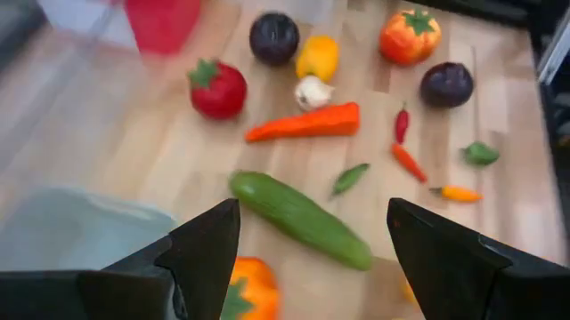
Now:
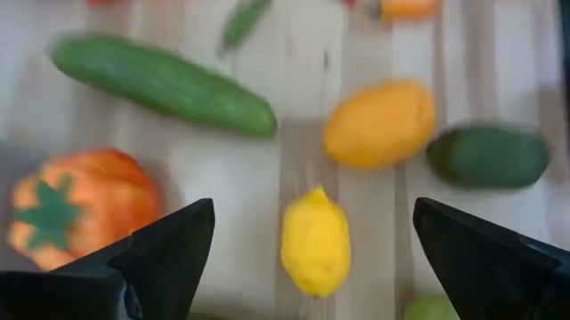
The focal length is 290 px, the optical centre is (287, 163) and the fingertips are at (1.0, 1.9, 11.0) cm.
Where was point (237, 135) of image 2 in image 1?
[336, 261]
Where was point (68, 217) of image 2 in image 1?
[242, 310]
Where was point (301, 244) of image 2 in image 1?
out of view
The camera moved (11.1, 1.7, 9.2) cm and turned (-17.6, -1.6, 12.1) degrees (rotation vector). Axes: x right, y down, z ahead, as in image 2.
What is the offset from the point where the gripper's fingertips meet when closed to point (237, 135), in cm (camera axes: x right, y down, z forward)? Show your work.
Match in image 1: (336, 261)
Lens distortion: small
Without the rotation = (336, 261) rotated by (17.6, 1.6, -12.1) degrees = (351, 157)
Disparity in x = 351 - 237 = 114 px
Pixels from centre = 351 - 287 = 64 px
Depth = (focal length * move right - pixels from centre * move ahead) / disparity = (290 * 11.1 - 64 * 9.2) / 114 = (3219 - 588.8) / 114 = 2630.2 / 114 = 23.1 cm
Right of the camera = (x - centre x) * depth / focal length = (237 - 287) * 23.1 / 290 = -4.0 cm
Down from the camera = (y - centre y) * depth / focal length = (135 - 163) * 23.1 / 290 = -2.2 cm
Offset = (right, down, depth) - fingertips = (-4.0, -2.2, 23.1) - (1.0, 1.9, 11.0) = (-5.0, -4.1, 12.1) cm
Would closing now pinch that exact spot? no
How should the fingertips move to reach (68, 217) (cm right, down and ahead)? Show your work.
Match in image 1: (242, 310)
Lens distortion: small
Without the rotation = (242, 310) rotated by (17.6, 1.6, -12.1) degrees = (274, 215)
Disparity in x = 274 - 68 = 206 px
Pixels from centre = 274 - 287 = -13 px
Depth = (focal length * move right - pixels from centre * move ahead) / disparity = (290 * 11.1 - (-13) * 9.2) / 206 = (3219 - (-119.6)) / 206 = 3338.6 / 206 = 16.2 cm
Right of the camera ~ -12.5 cm
Down from the camera ~ 3.1 cm
Offset = (right, down, depth) - fingertips = (-12.5, 3.1, 16.2) - (1.0, 1.9, 11.0) = (-13.5, 1.2, 5.2) cm
Would closing now pinch that exact spot? no
